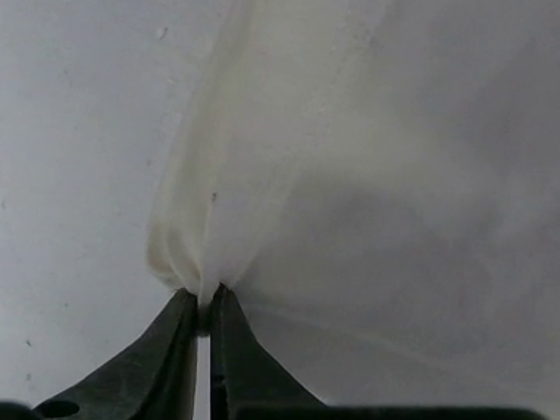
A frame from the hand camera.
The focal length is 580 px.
1. From where the camera is, is the surface at column 341, row 260 the more distant one compared to the surface at column 422, row 9?
Yes
2. I'd like the distance from the camera to the surface at column 363, row 384. In cm, please. A rough figure will do. Number only.
14
3. What distance is the surface at column 37, row 84 from the camera at in cm? A rough figure will do. Number only.
14
4. Tell me the distance from the viewpoint to the surface at column 496, row 248. In cm, please. A rough figure will do. Number only.
12
5. What's the z-distance of the surface at column 72, row 112 from the camera in cm? A rough figure will do. Number only.
14
6. Give the depth of the surface at column 394, row 306 relative to the camera. In cm, please. A rough figure will do. Number only.
13
7. The surface at column 394, row 306 is how far from the surface at column 37, row 84 in cm? A rough figure will do. Number only.
10
